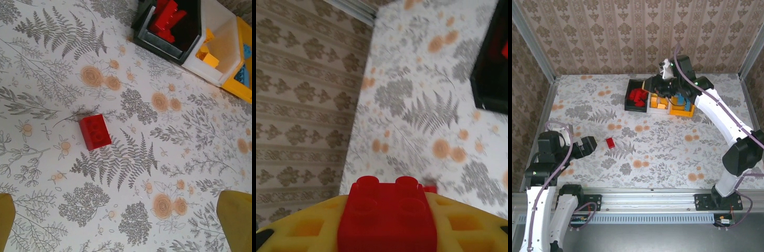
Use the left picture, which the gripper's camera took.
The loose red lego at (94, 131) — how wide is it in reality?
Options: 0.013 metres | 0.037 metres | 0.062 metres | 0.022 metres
0.037 metres
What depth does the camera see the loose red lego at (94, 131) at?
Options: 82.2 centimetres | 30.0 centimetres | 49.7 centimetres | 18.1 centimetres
30.0 centimetres
